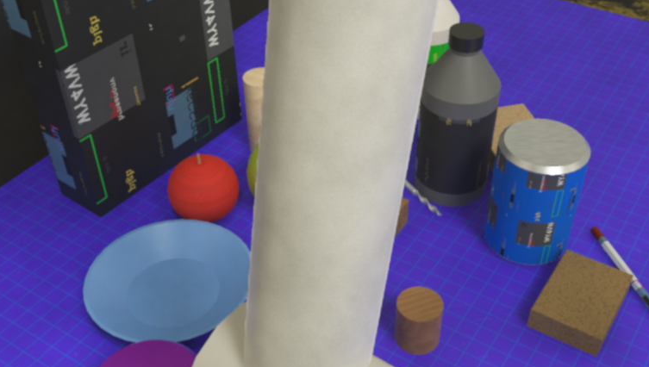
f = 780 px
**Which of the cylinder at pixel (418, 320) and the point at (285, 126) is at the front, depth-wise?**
Looks like the point at (285, 126).

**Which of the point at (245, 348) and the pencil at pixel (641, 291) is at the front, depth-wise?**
Looks like the point at (245, 348).

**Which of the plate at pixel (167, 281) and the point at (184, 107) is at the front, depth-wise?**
Looks like the plate at pixel (167, 281).

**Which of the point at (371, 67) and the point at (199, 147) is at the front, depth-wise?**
Looks like the point at (371, 67).

